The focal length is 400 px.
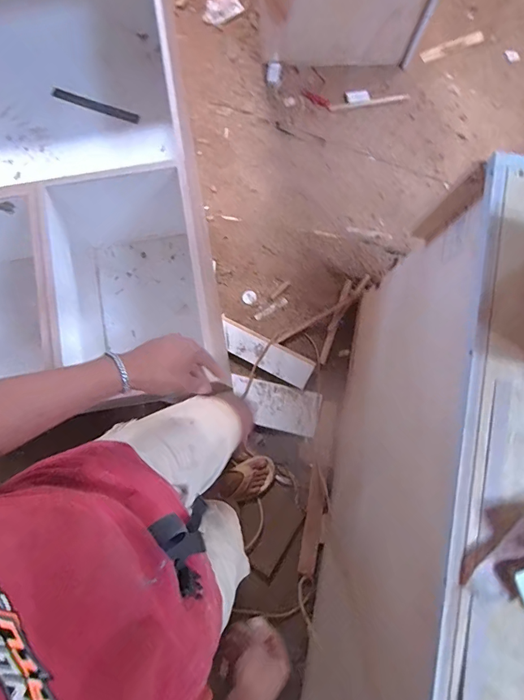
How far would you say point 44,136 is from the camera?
5.496 feet

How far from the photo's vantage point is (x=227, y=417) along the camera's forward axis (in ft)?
2.348

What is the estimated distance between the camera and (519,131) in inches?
64.09

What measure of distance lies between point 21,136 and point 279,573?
1.973 m

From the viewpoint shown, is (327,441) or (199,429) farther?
(327,441)

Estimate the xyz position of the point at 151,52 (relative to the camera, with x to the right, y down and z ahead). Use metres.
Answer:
(-0.455, -1.225, 1.648)

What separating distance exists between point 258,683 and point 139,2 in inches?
81.71

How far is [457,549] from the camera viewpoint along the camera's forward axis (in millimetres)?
516

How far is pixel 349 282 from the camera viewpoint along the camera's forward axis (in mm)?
1480

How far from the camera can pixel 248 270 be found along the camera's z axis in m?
1.536

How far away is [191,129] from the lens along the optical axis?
1.607 metres

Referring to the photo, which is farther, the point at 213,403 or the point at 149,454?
the point at 213,403

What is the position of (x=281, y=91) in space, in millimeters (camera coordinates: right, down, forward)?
(79, -1058, 1632)

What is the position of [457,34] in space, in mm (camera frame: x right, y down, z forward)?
(859, -1383, 1741)

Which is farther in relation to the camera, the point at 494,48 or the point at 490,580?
the point at 494,48

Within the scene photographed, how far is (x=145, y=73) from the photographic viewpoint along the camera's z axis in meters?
1.724

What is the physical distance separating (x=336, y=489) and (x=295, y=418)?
0.281m

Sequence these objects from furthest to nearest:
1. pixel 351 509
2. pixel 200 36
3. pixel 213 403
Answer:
pixel 200 36 → pixel 351 509 → pixel 213 403

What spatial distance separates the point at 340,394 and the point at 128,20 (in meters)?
1.661

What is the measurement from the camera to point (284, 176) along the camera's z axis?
5.299 ft

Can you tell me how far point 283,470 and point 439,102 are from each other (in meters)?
1.622

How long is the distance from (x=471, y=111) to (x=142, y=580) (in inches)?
79.34

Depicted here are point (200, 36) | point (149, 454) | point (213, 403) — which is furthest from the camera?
point (200, 36)
